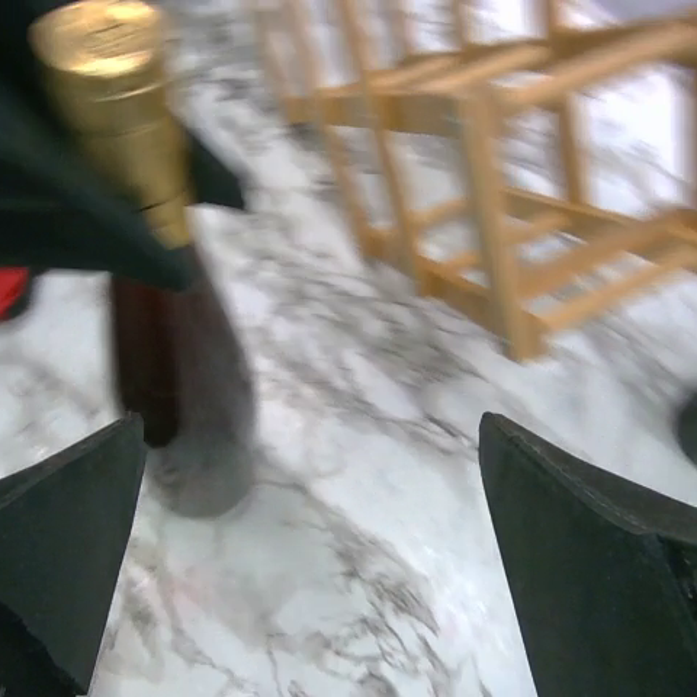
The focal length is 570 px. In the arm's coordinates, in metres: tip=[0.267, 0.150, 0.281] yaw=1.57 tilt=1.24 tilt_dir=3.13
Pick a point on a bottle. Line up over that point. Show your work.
Bottle: pixel (98, 86)
Spot straight below the gripper: (326, 519)
Offset right in the image ≈ -0.043 m
Offset up in the image ≈ 0.063 m
Image right, in the arm's axes = (cos(yaw), sin(yaw)) = (cos(1.57), sin(1.57)) = (0.001, 1.000)
Image up, in the arm's axes = (-sin(yaw), cos(yaw)) = (-1.000, 0.001)
Move = offset right × image right + offset up × image up = -0.043 × (0.001, 1.000) + 0.063 × (-1.000, 0.001) = (-0.063, -0.043) m
Goal = tip + move = (0.267, 0.150) + (-0.063, -0.043) = (0.204, 0.107) m
Length of the move = √((-0.063)² + (-0.043)²) = 0.076 m
Lined up before the move (within 0.02 m)? 0.076 ≥ 0.02, so no
